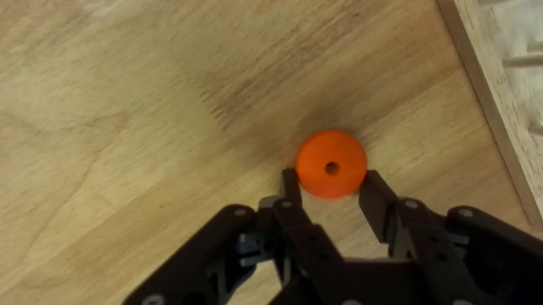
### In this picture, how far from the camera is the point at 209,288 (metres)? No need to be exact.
around 0.08 metres

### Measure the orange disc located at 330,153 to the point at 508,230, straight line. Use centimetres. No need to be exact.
around 7 centimetres

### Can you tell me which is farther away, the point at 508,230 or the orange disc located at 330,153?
the orange disc located at 330,153

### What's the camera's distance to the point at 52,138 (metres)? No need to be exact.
around 0.15 metres

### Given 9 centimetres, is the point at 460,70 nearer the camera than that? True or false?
false

